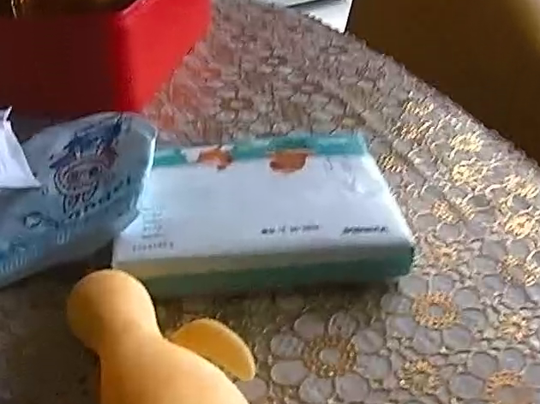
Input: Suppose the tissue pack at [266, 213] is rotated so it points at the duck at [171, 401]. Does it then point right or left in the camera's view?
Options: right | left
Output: left
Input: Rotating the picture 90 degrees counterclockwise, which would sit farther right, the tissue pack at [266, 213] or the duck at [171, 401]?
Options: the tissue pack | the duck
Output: the duck
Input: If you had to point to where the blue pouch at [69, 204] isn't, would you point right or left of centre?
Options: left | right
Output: right
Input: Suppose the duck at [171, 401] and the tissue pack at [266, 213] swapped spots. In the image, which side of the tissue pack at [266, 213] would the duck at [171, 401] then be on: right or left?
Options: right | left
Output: right
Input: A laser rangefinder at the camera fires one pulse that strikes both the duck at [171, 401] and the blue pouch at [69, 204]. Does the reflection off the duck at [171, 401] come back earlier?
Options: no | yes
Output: yes
